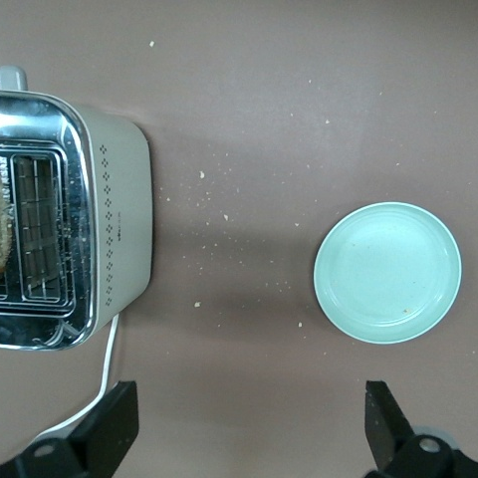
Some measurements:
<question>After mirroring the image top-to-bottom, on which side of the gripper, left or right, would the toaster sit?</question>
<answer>left</answer>
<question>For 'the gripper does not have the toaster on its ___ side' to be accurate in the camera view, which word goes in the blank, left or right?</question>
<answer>right</answer>
